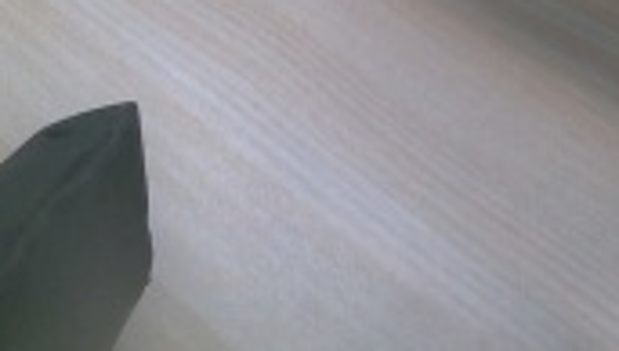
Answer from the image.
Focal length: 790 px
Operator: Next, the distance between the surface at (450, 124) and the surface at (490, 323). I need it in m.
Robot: 0.041
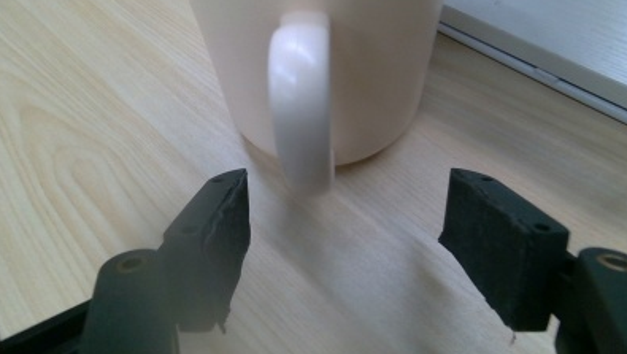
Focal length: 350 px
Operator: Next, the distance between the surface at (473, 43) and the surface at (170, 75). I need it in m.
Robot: 0.156
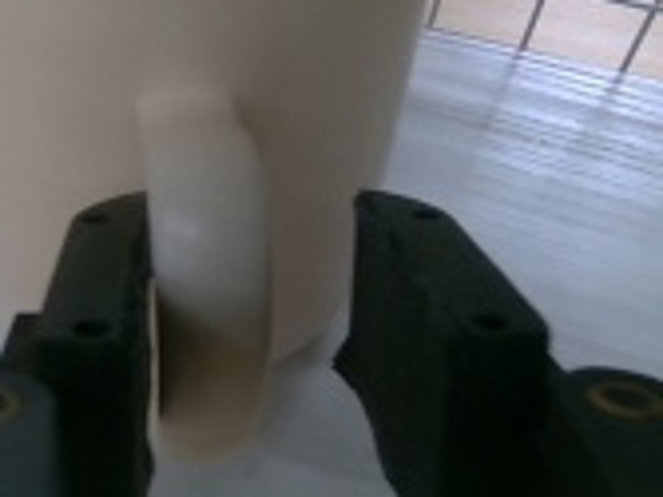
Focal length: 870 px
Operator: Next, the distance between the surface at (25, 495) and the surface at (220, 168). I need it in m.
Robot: 0.033
